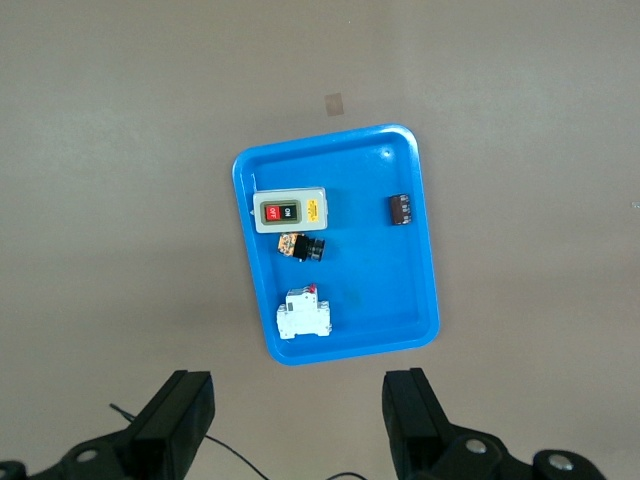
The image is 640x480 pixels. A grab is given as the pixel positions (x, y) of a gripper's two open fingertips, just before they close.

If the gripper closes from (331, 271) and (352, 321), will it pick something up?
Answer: No

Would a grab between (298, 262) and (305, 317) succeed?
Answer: No

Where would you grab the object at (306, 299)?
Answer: [[295, 281], [301, 336]]

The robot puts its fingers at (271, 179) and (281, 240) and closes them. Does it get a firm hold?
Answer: Yes

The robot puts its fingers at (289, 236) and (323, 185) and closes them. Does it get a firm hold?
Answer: Yes

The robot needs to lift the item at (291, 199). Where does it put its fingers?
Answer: [[291, 181], [293, 236]]

